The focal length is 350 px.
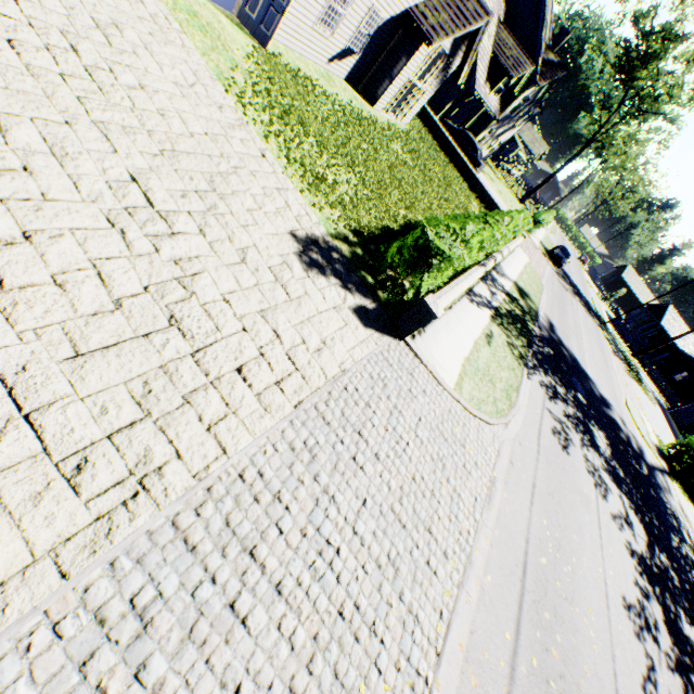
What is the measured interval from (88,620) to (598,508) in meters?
11.9

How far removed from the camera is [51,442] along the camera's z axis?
269 centimetres

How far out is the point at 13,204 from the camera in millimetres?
3381

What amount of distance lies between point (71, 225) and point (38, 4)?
13.4ft

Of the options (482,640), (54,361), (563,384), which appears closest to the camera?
(54,361)

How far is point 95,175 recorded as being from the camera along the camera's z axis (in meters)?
4.18

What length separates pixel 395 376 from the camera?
6258 mm

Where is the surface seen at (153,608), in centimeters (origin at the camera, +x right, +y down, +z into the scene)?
(-145, 196, 260)

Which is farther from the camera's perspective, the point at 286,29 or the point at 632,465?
the point at 632,465

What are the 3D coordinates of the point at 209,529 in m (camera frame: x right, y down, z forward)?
(-1.23, 1.64, 3.11)

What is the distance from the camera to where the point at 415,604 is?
412 centimetres

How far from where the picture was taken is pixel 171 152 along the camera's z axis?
5.29 metres

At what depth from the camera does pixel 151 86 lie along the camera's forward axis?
575 centimetres

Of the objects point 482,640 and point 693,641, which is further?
point 693,641

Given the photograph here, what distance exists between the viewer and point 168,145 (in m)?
5.31

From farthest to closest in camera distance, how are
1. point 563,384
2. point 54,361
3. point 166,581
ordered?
1. point 563,384
2. point 54,361
3. point 166,581

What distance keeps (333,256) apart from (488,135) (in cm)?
3665

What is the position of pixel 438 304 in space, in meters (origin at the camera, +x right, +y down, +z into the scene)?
(1.73, -0.81, 6.57)

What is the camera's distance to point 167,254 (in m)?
4.30

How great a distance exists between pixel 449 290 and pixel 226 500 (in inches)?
256

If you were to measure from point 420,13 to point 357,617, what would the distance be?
1894cm

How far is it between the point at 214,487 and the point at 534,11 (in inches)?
1595

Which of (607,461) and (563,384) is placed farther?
(563,384)
